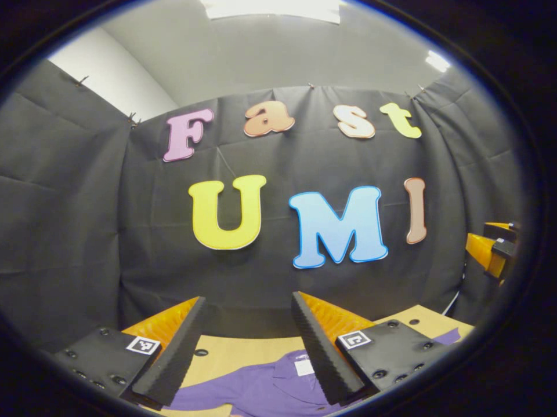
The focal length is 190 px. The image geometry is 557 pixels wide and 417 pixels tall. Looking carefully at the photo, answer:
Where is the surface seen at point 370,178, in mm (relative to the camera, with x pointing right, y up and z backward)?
(424, 152, -764)

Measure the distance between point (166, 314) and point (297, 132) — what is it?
952mm

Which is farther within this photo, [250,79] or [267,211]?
[250,79]

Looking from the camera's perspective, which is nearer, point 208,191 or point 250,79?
point 208,191

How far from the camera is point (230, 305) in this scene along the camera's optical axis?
0.69m

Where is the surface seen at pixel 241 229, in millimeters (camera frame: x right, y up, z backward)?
(-155, -99, -768)

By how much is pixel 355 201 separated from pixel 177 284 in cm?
92.1

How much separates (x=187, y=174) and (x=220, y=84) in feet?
8.63

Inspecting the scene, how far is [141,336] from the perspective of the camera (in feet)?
0.19

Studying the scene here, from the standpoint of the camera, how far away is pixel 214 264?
0.74 metres

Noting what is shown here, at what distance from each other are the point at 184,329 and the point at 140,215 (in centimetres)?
104.1

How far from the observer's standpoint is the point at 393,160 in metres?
0.77

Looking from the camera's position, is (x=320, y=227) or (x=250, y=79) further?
(x=250, y=79)

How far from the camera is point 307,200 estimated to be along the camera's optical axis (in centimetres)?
75.6

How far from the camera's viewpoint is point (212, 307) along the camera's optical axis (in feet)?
2.26

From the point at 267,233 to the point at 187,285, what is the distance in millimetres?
474

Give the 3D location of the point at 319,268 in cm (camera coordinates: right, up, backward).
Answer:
(17.2, -26.6, -69.0)

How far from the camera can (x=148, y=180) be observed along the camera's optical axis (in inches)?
34.83

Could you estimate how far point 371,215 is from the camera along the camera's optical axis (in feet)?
2.31

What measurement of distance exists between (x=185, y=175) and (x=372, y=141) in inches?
39.61

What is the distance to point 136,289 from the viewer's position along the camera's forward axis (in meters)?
0.73
